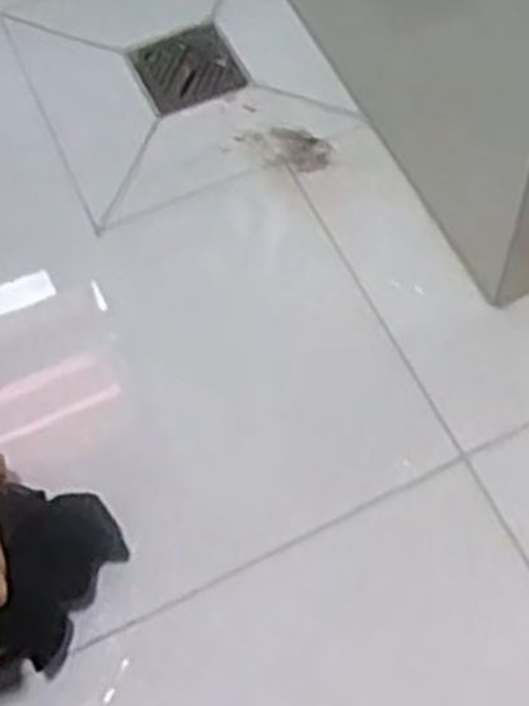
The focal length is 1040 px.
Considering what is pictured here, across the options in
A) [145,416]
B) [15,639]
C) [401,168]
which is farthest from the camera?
[401,168]

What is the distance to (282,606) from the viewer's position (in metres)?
0.763

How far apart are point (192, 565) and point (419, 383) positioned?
223 mm

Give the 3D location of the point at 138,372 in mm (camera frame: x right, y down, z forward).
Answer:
(-99, 14, 833)

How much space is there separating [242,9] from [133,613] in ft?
1.962

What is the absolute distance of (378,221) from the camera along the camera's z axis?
0.899m

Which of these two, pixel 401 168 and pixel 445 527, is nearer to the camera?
pixel 445 527

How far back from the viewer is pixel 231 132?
0.953 m

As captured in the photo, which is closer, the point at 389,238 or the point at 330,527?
the point at 330,527

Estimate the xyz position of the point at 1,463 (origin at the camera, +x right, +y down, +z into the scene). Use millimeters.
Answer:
(-189, 77, 774)

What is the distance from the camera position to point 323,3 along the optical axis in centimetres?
100.8

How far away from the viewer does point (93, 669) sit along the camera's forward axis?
0.742m

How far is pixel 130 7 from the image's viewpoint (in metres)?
1.027

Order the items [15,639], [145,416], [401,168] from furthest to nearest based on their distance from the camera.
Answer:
[401,168] > [145,416] > [15,639]

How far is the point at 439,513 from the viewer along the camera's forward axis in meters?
0.786

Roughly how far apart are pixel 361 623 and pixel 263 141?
0.434 m

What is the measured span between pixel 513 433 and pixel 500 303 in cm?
10.6

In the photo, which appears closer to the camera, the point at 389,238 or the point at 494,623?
the point at 494,623

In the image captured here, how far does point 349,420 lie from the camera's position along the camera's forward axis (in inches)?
32.33

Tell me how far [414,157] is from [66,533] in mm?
436

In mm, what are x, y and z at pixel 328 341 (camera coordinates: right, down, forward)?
(53, -11, 854)

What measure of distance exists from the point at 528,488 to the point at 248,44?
20.02 inches

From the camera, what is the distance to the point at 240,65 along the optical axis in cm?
99.2
